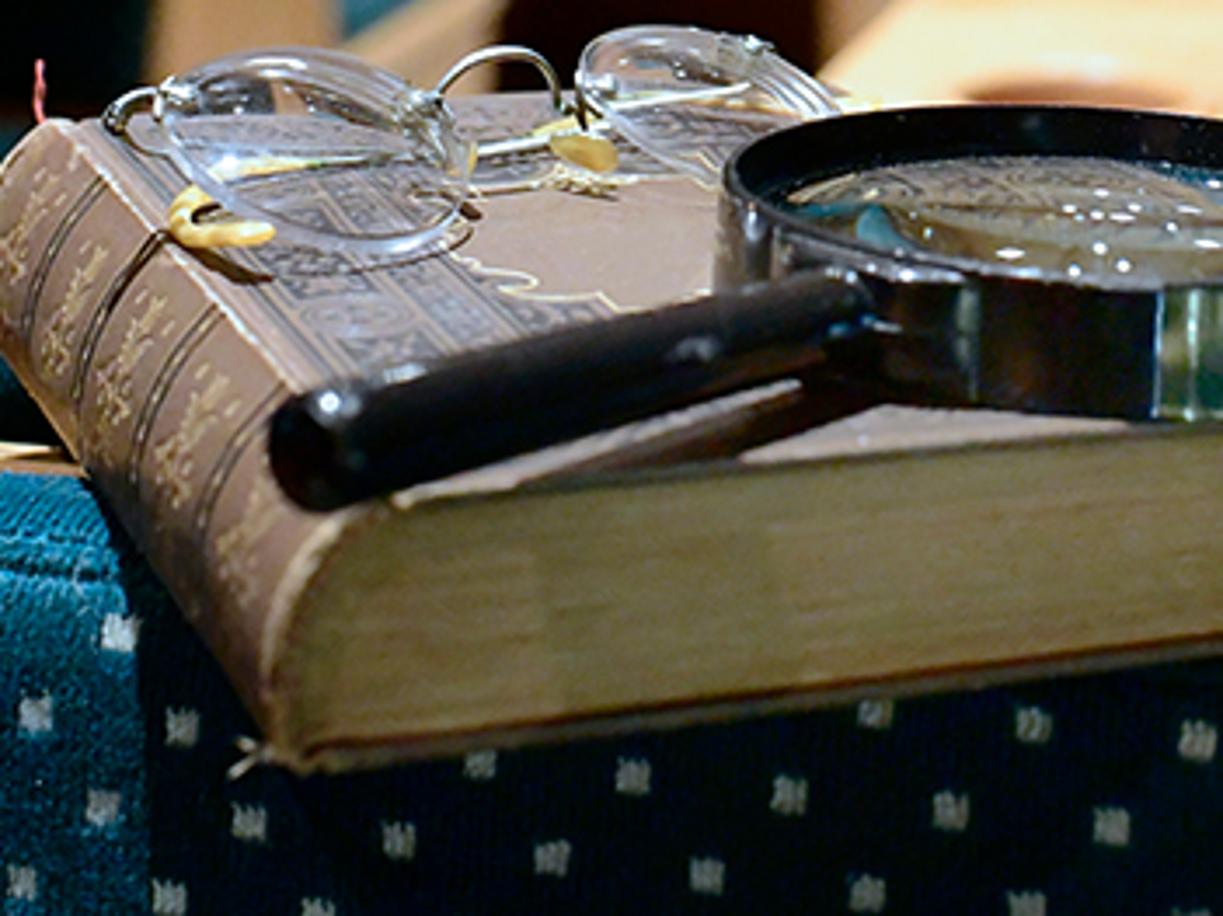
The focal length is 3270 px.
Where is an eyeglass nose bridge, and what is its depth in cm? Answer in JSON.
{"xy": [520, 57], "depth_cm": 56.7}
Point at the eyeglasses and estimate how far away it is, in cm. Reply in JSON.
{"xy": [412, 137], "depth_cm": 51.3}
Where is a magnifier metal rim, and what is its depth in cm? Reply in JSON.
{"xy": [1130, 322], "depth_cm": 42.0}
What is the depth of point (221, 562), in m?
0.418
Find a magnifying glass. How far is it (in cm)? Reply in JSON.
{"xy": [980, 287], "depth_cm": 42.4}
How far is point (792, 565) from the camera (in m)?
0.426
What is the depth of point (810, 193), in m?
0.479
